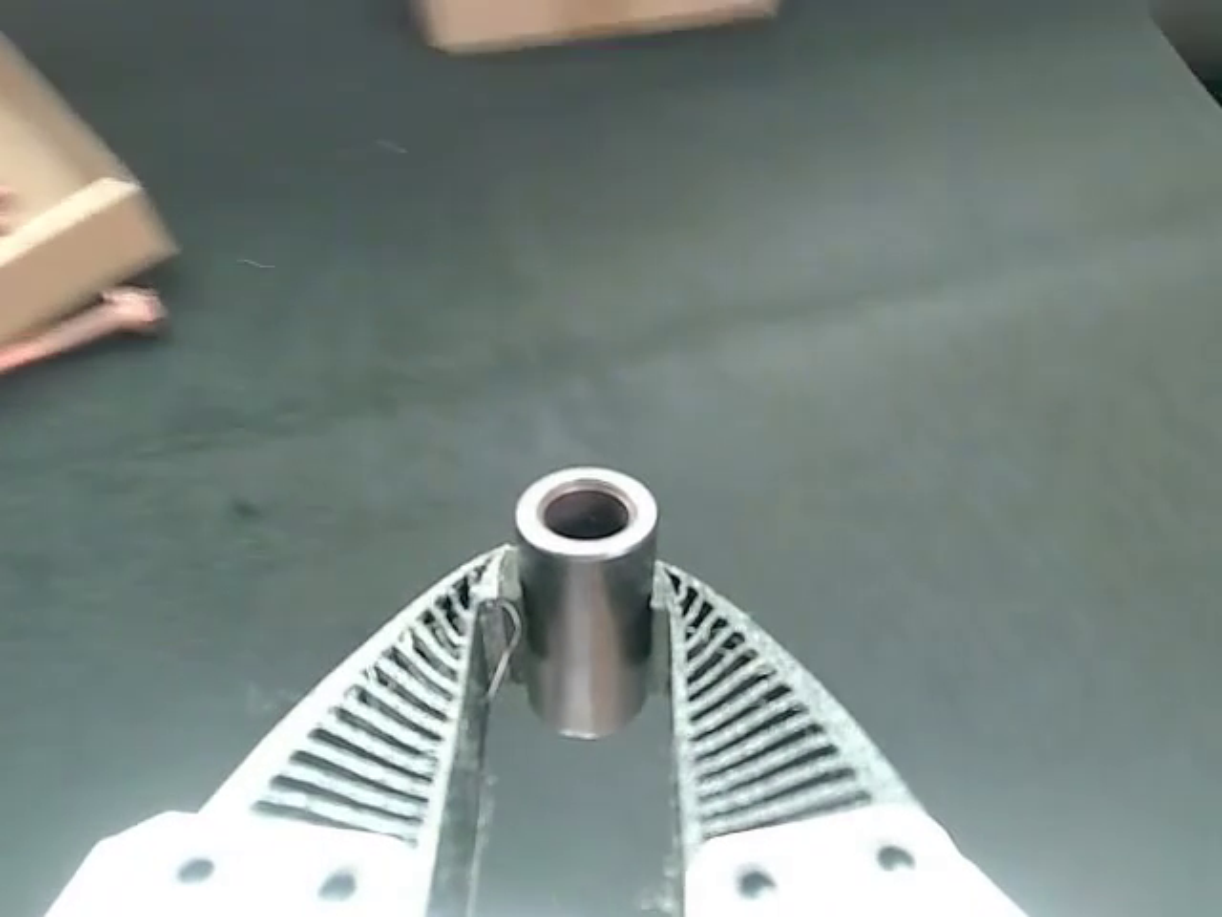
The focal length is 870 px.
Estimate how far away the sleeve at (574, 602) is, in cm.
12.2
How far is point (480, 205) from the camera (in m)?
0.411
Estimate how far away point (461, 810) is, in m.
0.090
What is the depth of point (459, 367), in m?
0.371
